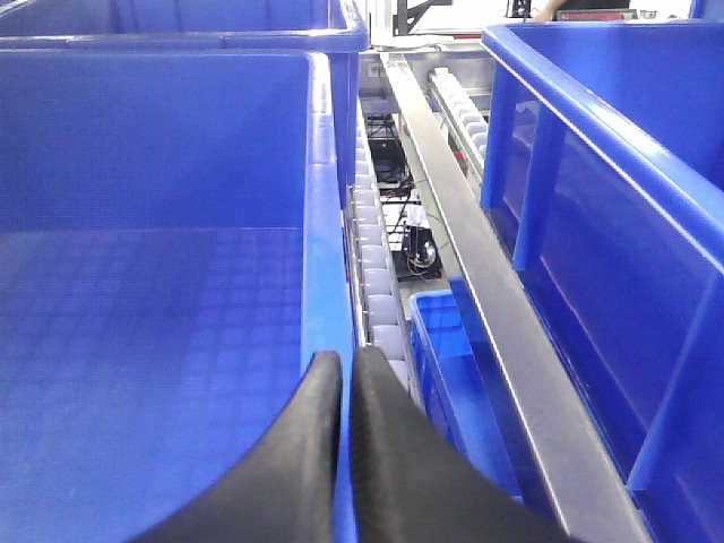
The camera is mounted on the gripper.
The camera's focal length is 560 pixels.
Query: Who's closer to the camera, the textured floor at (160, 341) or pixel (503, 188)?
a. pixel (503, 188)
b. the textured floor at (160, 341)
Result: b
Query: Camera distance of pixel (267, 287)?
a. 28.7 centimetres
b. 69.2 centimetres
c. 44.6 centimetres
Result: c
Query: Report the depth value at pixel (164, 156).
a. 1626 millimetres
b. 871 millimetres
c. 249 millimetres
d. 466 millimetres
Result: d
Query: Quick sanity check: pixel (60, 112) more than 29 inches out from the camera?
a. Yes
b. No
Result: b
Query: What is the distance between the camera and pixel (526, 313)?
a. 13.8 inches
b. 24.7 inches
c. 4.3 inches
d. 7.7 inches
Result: a
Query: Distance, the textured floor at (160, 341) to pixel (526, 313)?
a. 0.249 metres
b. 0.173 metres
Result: a
